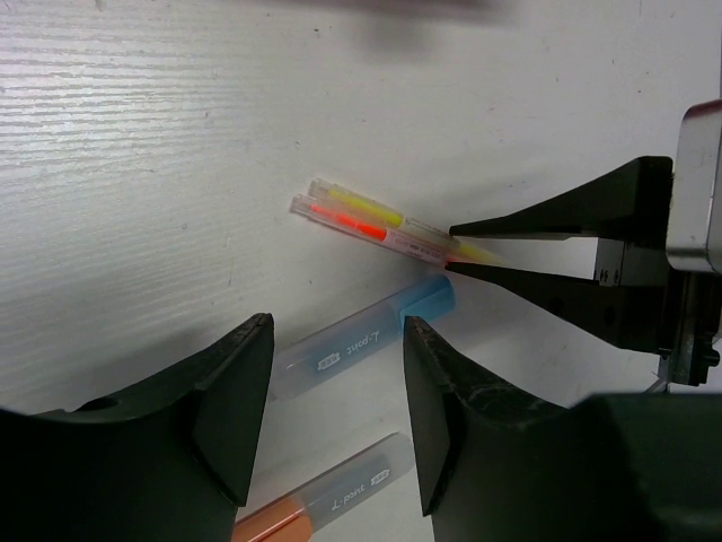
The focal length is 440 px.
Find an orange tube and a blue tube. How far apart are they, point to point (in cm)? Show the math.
Orange tube: pixel (316, 508), depth ≈ 22.2 cm
Blue tube: pixel (371, 334), depth ≈ 22.8 cm
Offset across the image ≈ 9.1 cm
Depth offset = 22.8 − 22.2 = 0.6 cm
Straight-line distance = √(offset across the image² + depth offset²) = √(9.1² + 0.6²) = 9.1 cm
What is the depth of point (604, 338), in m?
0.163
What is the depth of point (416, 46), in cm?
24.1
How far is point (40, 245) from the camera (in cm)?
15.6
